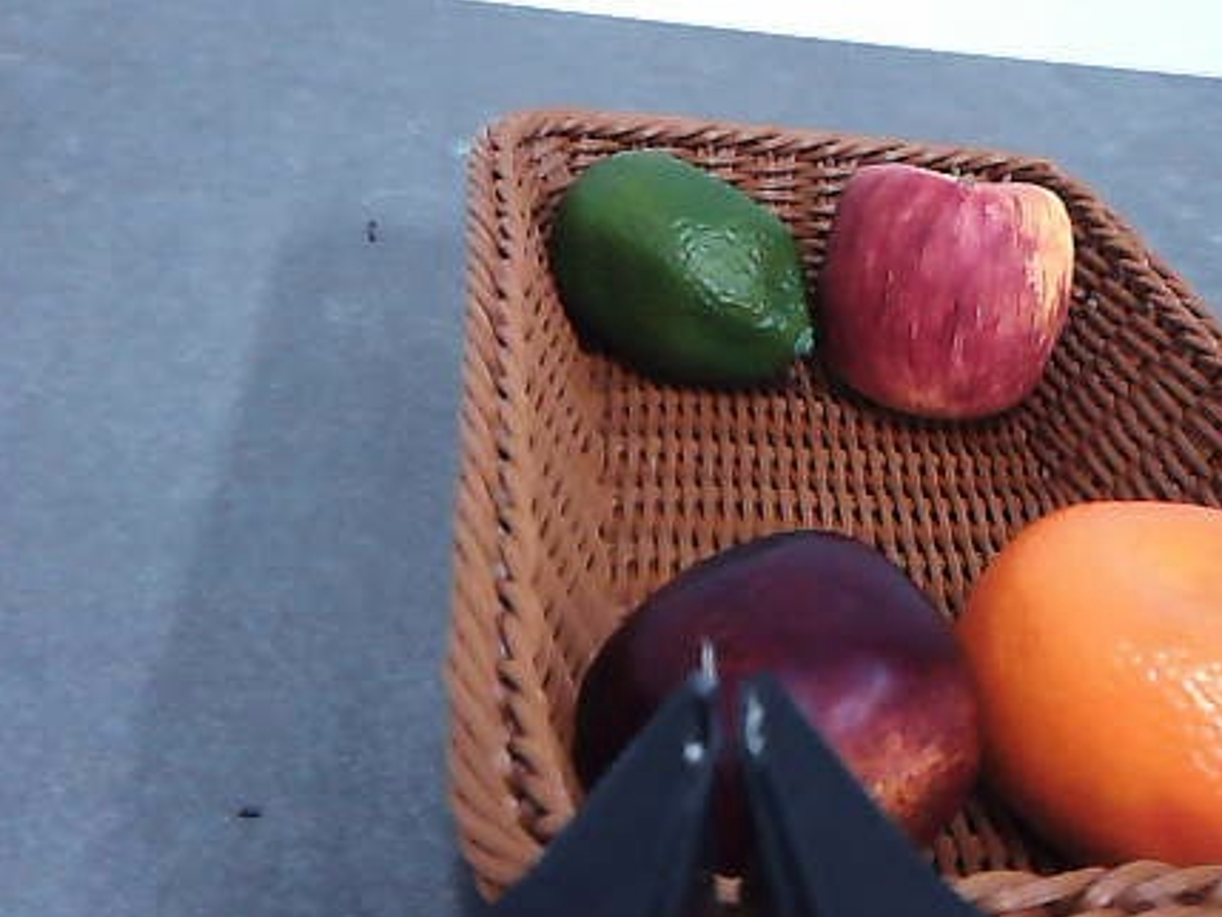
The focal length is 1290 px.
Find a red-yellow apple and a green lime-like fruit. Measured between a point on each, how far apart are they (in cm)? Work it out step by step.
Red-yellow apple: at (944, 289), depth ≈ 34.0 cm
Green lime-like fruit: at (676, 266), depth ≈ 34.8 cm
Gap in the image plane ≈ 7.1 cm
Depth gap = 34.8 - 34.0 = 0.8 cm
Straight-line distance = √(gap in the image plane² + depth gap²) = √(7.1² + 0.8²) = 7.1 cm
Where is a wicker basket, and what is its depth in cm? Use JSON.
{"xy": [648, 465], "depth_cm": 33.9}
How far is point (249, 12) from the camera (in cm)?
62.2
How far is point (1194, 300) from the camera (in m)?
0.356
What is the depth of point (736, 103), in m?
0.624
